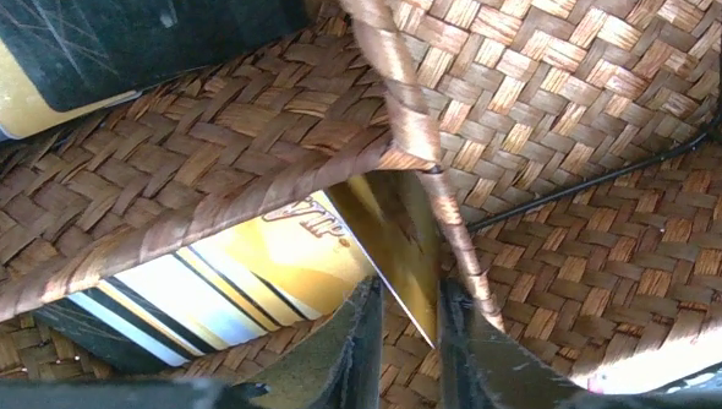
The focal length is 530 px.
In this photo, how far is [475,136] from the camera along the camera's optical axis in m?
0.18

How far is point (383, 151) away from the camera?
0.335 ft

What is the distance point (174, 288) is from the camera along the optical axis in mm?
209

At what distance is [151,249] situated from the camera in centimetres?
11.2

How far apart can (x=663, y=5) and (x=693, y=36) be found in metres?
0.02

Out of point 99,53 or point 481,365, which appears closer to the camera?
point 481,365

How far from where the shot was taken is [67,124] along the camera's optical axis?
0.530 ft

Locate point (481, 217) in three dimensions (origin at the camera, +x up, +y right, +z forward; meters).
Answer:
(-0.005, 0.048, 0.204)

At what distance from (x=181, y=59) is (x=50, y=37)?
0.03m

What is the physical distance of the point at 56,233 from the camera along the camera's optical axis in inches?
5.13

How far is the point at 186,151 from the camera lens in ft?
0.43

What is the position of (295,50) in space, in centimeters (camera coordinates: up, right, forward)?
(4.1, -1.7, 14.5)

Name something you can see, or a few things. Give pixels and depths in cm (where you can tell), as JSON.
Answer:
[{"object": "dark-and-gold card", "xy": [66, 14], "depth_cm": 14.3}, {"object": "gold credit card", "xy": [397, 234]}, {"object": "striped card", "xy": [213, 283], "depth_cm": 21.0}]

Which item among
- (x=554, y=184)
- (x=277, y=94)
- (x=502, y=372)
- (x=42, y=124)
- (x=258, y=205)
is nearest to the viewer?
(x=502, y=372)

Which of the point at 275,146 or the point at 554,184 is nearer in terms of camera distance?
the point at 275,146

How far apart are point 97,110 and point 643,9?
0.17 meters

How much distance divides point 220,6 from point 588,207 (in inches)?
5.66

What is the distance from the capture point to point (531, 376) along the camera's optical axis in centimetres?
7.8
